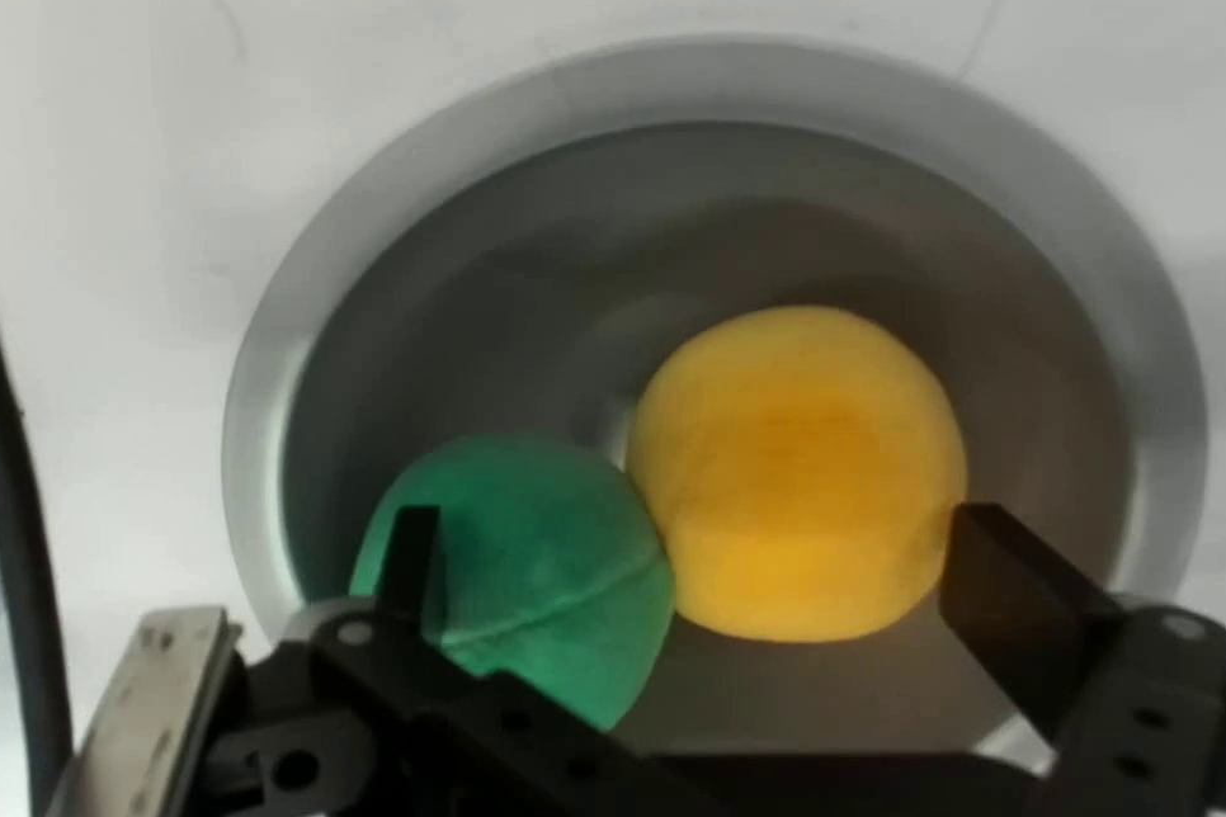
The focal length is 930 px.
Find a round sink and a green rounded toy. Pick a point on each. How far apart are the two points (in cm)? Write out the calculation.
Round sink: at (726, 83), depth: about 13.0 cm
Green rounded toy: at (546, 581), depth: about 14.5 cm
Difference across the image: about 7.6 cm
Depth difference = 14.5 - 13.0 = 1.5 cm
Distance = sqrt(difference across the image^2 + depth difference^2) = sqrt(7.6^2 + 1.5^2) = 7.7 cm
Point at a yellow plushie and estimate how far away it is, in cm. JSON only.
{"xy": [797, 476], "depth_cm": 14.5}
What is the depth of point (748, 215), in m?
0.145
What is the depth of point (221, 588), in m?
0.186
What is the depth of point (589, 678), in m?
0.149
